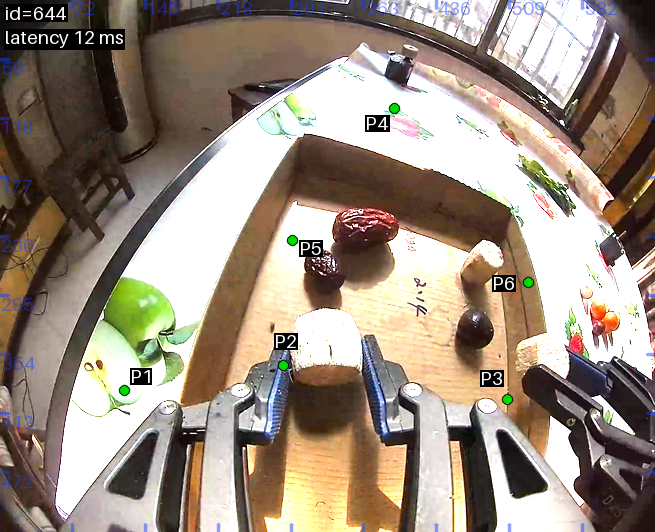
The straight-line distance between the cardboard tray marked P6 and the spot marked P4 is 12.6 inches.
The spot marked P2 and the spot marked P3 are 6.5 inches apart.
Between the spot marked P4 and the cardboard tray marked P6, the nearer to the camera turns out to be the cardboard tray marked P6.
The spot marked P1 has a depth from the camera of 3.7 inches.
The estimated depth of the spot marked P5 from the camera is 6.5 inches.
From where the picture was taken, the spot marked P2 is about 3.8 inches away.
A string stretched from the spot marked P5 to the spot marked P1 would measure 5.6 inches.
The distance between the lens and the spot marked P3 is 5.2 inches.
